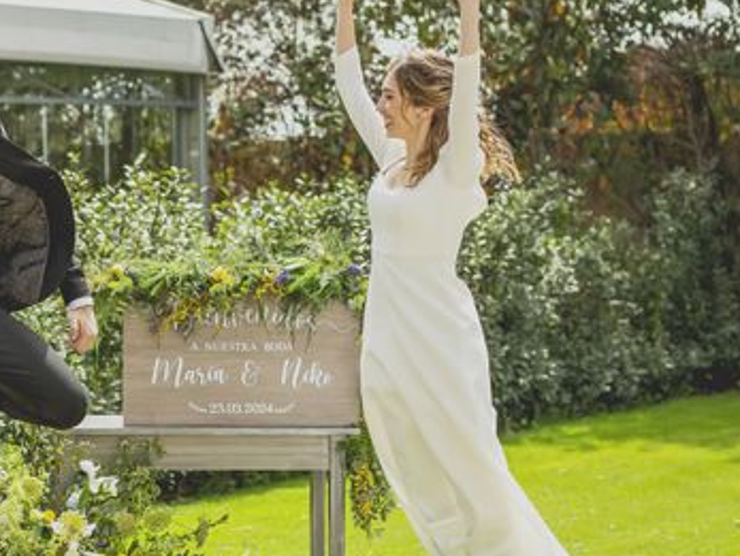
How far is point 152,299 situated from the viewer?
19.6 ft

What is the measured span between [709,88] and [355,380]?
32.2ft

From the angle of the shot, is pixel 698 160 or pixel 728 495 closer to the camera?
pixel 728 495

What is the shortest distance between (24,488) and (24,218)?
0.94 metres

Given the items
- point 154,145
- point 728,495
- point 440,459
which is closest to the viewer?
point 440,459

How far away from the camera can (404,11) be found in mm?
15169

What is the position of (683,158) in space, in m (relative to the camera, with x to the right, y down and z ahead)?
(2.83, -1.08, 15.43)

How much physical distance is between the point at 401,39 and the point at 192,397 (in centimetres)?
990

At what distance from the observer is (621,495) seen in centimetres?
952

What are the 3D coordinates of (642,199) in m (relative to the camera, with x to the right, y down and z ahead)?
(2.48, -0.72, 15.48)

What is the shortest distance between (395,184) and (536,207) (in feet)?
26.3

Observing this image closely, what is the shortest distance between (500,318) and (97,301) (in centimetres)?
649

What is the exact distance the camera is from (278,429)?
19.7 ft

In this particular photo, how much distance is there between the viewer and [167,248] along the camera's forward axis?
30.2 ft

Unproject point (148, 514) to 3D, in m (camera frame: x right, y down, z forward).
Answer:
(-0.76, 0.82, 5.76)

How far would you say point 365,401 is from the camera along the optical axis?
547cm

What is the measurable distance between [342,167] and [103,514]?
10798 millimetres

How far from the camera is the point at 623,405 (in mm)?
13565

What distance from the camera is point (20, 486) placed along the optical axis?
5.61m

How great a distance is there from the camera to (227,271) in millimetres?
5981

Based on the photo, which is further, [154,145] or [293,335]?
[154,145]

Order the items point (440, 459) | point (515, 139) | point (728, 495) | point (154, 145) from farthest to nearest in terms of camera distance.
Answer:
point (515, 139), point (154, 145), point (728, 495), point (440, 459)

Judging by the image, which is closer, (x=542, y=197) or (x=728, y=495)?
(x=728, y=495)
